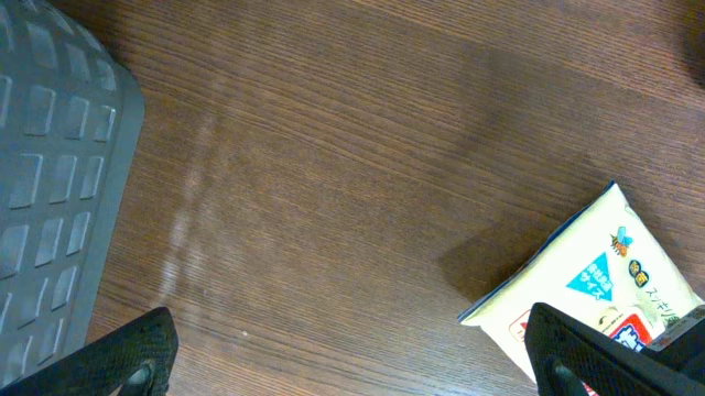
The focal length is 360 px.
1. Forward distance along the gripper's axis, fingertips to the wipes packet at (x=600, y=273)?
10.7 cm
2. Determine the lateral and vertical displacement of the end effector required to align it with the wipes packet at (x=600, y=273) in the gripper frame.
right 15.5 cm, then down 6.7 cm
